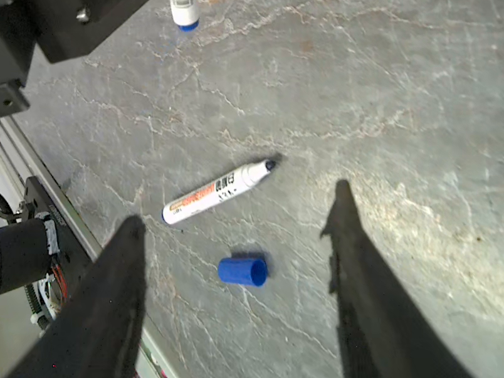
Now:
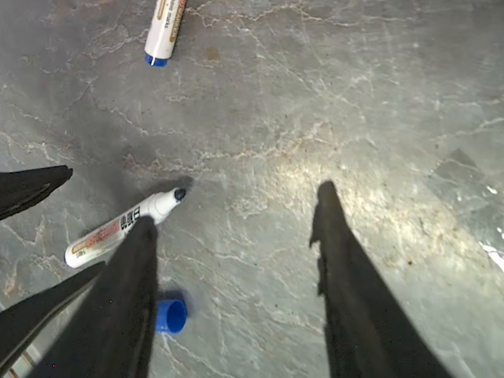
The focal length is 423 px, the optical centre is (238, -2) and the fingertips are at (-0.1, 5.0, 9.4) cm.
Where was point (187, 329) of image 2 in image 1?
[266, 287]
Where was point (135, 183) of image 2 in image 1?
[228, 155]
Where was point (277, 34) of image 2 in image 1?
[367, 32]
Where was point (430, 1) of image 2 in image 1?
out of view
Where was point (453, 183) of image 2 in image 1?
out of view
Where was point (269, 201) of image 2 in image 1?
[350, 177]
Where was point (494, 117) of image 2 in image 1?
out of view
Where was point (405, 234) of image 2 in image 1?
[475, 212]
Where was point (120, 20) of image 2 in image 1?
[227, 14]
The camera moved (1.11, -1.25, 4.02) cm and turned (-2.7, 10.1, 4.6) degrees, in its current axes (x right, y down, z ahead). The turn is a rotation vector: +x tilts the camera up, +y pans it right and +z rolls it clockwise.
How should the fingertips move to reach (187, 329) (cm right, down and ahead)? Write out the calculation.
In image 1: (266, 287)
Lens distortion: small
Corrected for the turn = (266, 287) rotated by (2.7, -10.1, -4.6) degrees = (213, 258)
Shift in y = 258 - 329 = -71 px
Pixels from centre = 258 - (-2) = 260 px
Depth = (focal length * move down - pixels from centre * move ahead) / shift = (423 * (-1.25) - 260 * 4.02) / (-71) = (-528.75 - 1045.2) / (-71) = -1573.95 / (-71) = 22.2 cm
Right of the camera: about -2.7 cm
Down from the camera: about 16.3 cm
From the fingertips = (right, down, depth) - fingertips = (-2.7, 16.3, 22.2) - (-0.1, 5.0, 9.4) = (-2.6, 11.3, 12.8) cm
Is that point where the fingertips would close? no
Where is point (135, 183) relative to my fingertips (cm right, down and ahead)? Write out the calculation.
In image 1: (228, 155)
Lens distortion: small
Corrected for the turn = (228, 155) rotated by (2.7, -10.1, -4.6) degrees = (165, 138)
Shift in y = 138 - 183 = -45 px
Pixels from centre = 138 - (-2) = 140 px
Depth = (focal length * move down - pixels from centre * move ahead) / shift = (423 * (-1.25) - 140 * 4.02) / (-45) = (-528.75 - 562.8) / (-45) = -1091.55 / (-45) = 24.3 cm
Right of the camera: about -6.0 cm
Down from the camera: about 10.0 cm
From the fingertips = (right, down, depth) - fingertips = (-6.0, 10.0, 24.3) - (-0.1, 5.0, 9.4) = (-5.9, 5.0, 14.9) cm
Is that point where the fingertips would close? no
